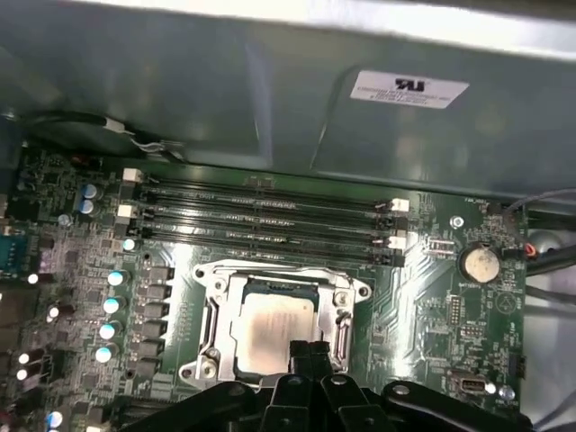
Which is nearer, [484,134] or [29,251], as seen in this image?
[484,134]

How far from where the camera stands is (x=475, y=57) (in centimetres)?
8.3

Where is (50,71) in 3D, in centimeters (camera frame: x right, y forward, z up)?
(-8.1, 12.2, 5.1)

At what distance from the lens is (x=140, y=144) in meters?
0.187

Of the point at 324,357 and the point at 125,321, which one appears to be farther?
the point at 125,321

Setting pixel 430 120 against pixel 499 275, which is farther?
pixel 499 275

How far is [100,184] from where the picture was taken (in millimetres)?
208

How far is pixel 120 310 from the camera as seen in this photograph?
0.658 ft

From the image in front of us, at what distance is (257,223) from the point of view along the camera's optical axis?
8.10 inches

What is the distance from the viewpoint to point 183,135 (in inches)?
7.02

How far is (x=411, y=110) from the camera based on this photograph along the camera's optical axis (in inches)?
4.54

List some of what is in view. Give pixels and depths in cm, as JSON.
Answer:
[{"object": "coin battery", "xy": [481, 263], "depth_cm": 20.3}, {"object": "case wall", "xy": [270, 89], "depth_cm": 11.4}, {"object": "cpu cover", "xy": [218, 318], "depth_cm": 19.7}]

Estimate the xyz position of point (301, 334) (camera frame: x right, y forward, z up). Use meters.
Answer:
(0.009, 0.194, -0.062)

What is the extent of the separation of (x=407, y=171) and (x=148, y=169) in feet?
0.479

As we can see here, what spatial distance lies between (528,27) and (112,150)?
0.652 feet

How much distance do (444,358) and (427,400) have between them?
0.115m

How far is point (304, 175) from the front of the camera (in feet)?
0.692

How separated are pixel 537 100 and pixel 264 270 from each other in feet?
0.482
